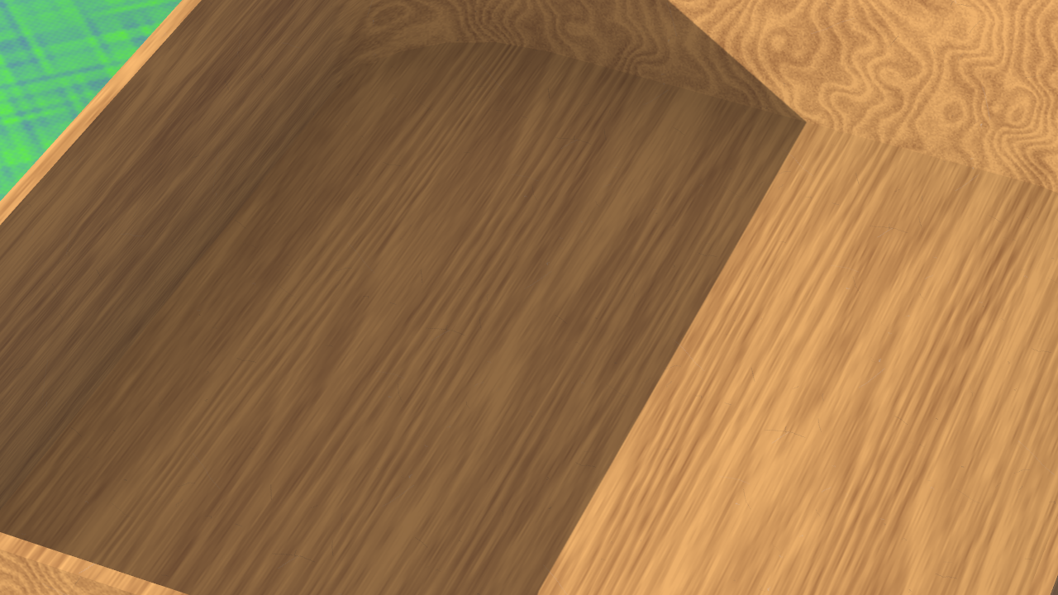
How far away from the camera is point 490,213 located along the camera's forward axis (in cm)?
61.5

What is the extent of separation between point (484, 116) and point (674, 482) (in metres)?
0.116

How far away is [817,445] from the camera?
0.567m

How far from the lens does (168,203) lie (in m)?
0.575

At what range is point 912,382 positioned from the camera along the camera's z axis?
58.2 centimetres

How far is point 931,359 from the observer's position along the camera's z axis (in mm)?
588

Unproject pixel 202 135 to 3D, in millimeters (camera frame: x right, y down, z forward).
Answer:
(-62, -31, 582)

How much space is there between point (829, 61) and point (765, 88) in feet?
0.055

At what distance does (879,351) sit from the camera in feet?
1.932

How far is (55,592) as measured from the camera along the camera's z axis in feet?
1.476

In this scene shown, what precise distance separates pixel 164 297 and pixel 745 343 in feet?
0.366

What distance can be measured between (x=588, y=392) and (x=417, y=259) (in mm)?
50

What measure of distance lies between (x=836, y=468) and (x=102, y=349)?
136mm

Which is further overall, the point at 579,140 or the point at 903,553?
the point at 579,140

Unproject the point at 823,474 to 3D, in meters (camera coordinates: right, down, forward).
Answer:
(0.054, 0.032, 0.561)

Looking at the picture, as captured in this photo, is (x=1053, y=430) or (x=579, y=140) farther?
(x=579, y=140)

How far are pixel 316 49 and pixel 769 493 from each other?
0.466 ft

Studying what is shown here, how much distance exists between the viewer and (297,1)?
610 mm

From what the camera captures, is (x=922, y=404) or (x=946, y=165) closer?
(x=922, y=404)

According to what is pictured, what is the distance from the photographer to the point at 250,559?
0.535 meters

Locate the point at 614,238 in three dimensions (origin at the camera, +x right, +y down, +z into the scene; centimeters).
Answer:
(1.7, -1.2, 61.1)
